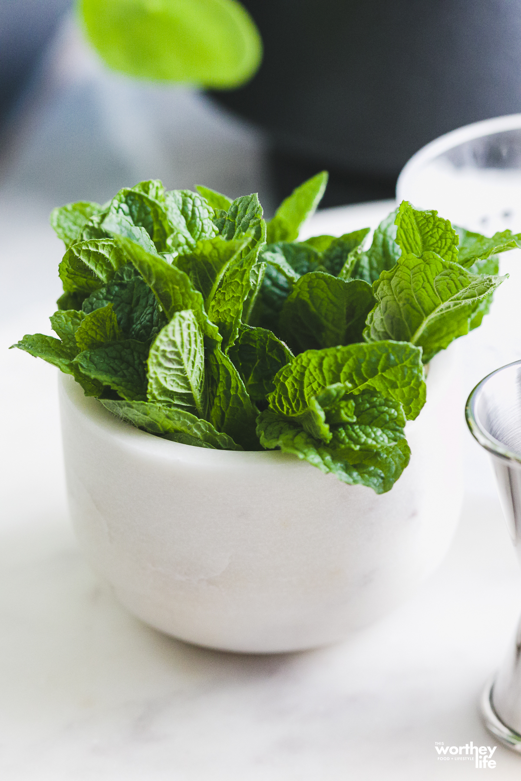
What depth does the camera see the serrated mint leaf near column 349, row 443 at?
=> Maybe 32.2 cm.
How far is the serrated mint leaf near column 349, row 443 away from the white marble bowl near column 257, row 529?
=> Best guess: 3.3 cm.
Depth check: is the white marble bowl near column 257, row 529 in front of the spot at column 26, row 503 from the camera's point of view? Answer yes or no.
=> Yes
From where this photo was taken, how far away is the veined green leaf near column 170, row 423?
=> About 33.1 cm from the camera.
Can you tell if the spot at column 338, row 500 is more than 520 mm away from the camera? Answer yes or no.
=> No
